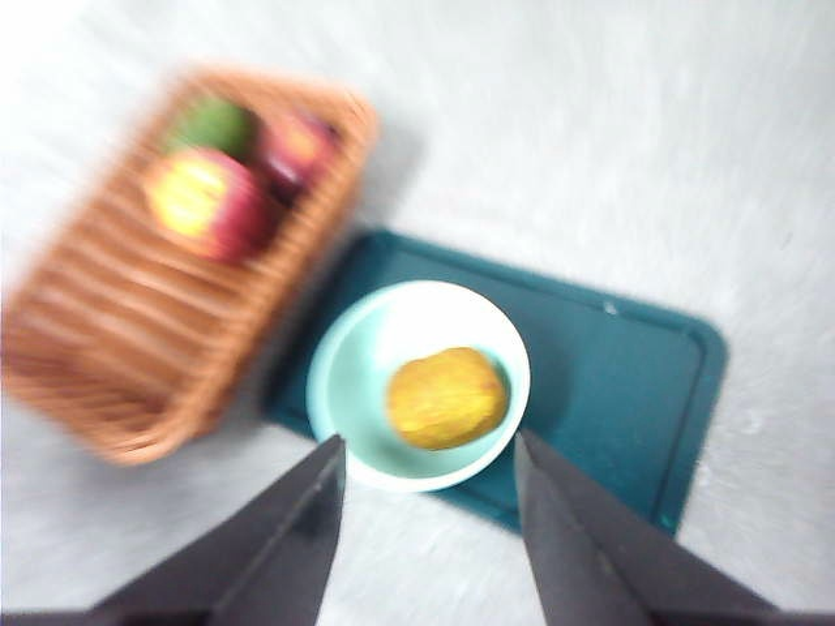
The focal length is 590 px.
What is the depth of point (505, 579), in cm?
32.5
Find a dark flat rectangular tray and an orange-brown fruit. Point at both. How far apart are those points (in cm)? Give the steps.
Dark flat rectangular tray: pixel (613, 393), depth ≈ 35.8 cm
Orange-brown fruit: pixel (446, 398), depth ≈ 32.9 cm
Difference in the image plane ≈ 10.2 cm
Depth difference = 35.8 - 32.9 = 2.9 cm
Distance = √(difference in the image plane² + depth difference²) = √(10.2² + 2.9²) = 10.6 cm
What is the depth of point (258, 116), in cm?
48.4
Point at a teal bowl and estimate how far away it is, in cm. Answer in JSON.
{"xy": [350, 378], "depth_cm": 35.7}
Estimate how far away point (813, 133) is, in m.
0.418
